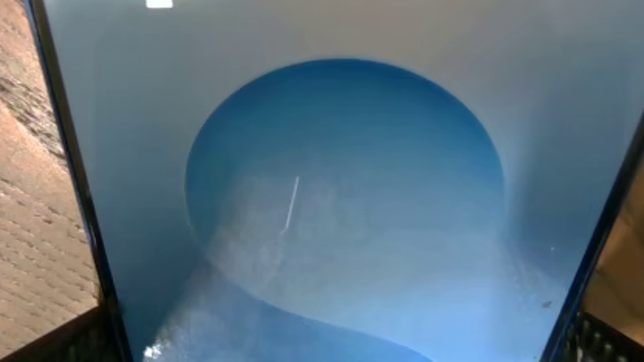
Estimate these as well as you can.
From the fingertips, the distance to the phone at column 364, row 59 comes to 2.3 inches.
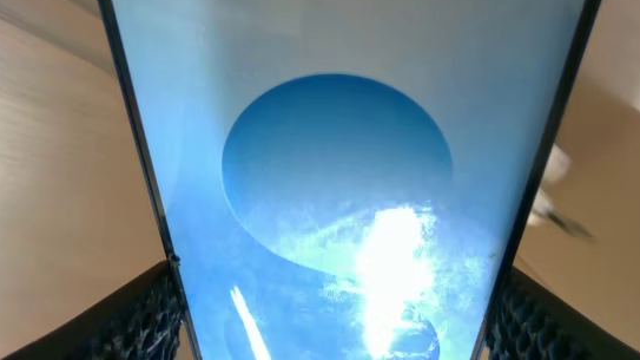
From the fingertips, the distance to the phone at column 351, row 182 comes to 1.4 inches.
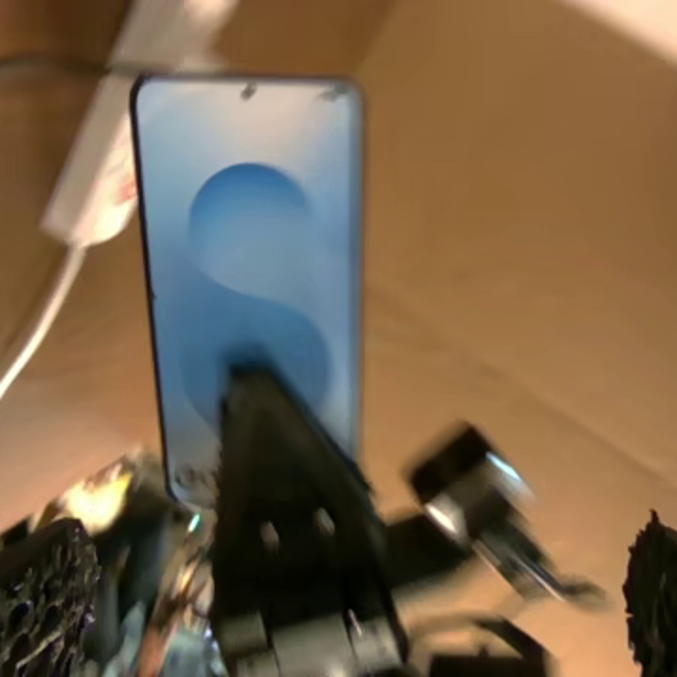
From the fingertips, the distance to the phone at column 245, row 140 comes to 5.9 inches.
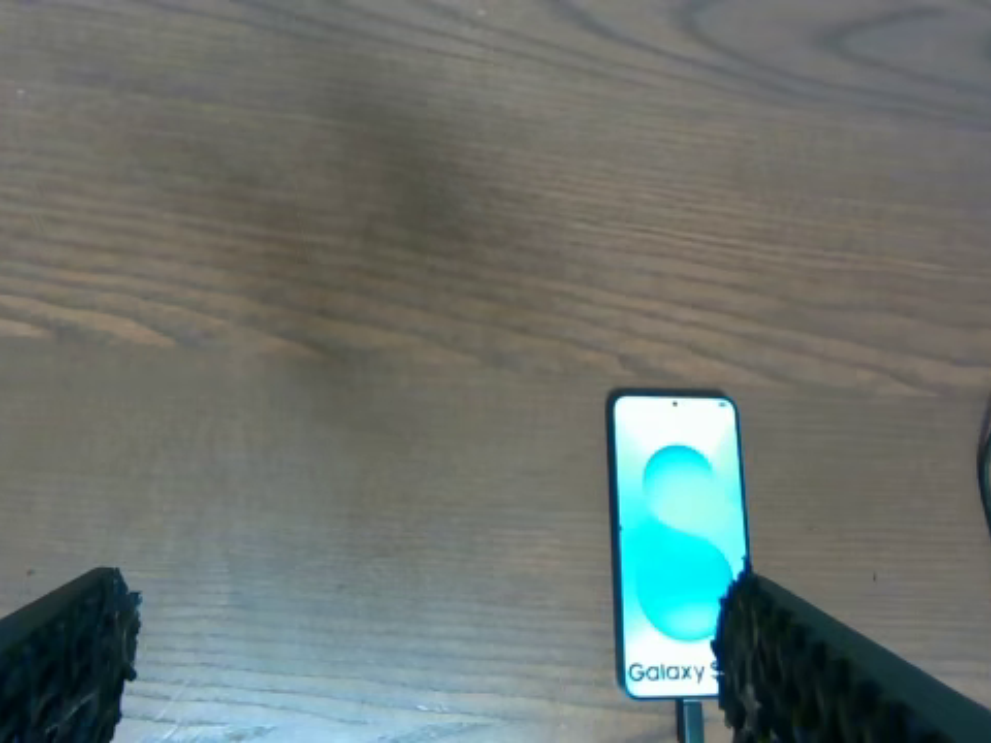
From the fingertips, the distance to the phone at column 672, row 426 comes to 11.9 inches.
